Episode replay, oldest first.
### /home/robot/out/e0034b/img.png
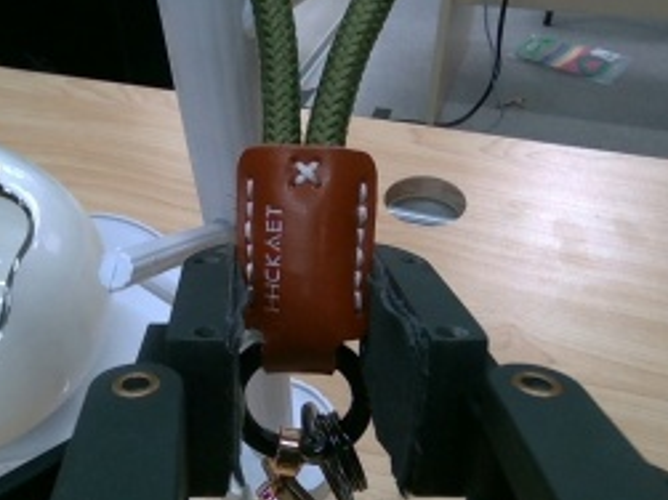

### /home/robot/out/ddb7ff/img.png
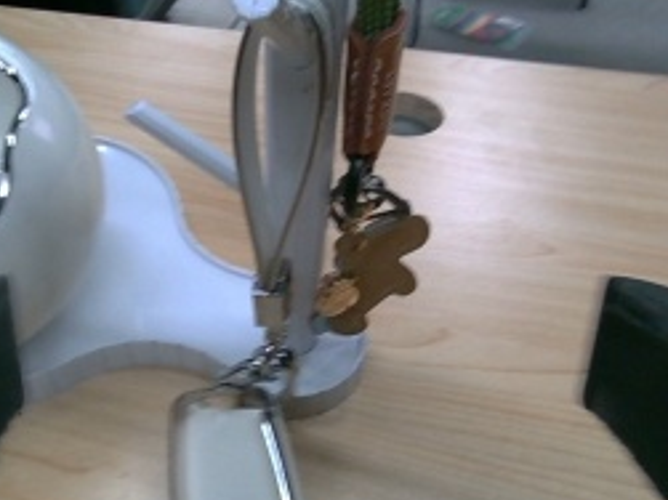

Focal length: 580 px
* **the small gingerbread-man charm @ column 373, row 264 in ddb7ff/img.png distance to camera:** 0.20 m
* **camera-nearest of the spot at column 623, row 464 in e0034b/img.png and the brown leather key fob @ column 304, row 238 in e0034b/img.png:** The spot at column 623, row 464 in e0034b/img.png
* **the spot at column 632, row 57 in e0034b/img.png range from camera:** 1.85 m
